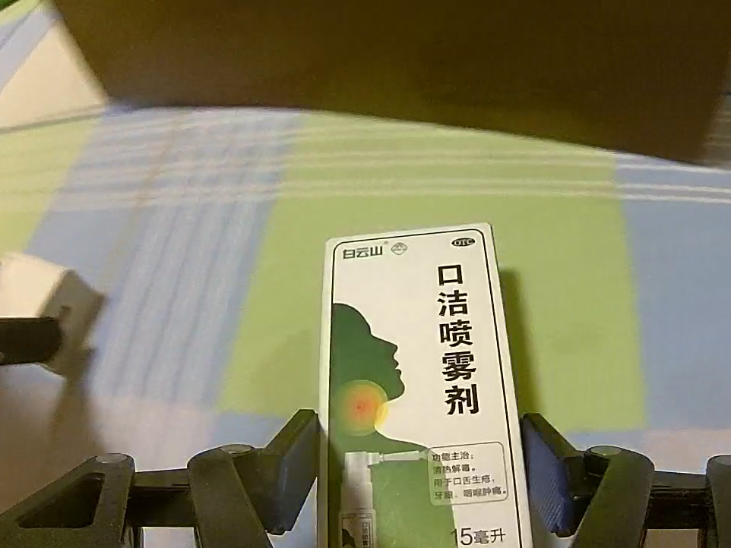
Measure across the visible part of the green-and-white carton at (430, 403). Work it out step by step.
True size ≈ 4.6 cm
Edges: (321, 407), (515, 400)
Size in the image = sqrt((515 - 321)^2 + (407 - 400)^2) = 194 px
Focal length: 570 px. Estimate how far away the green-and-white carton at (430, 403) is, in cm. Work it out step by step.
Depth = focal length * true size / size in the image = 570 * 4.6 / 194 = 13.5 cm
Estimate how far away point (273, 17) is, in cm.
22.1
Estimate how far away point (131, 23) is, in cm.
23.9
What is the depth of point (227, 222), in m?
0.242
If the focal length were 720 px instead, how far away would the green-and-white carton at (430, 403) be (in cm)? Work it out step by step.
Depth = focal length * true size / size in the image = 720 * 4.6 / 194 = 17.1 cm
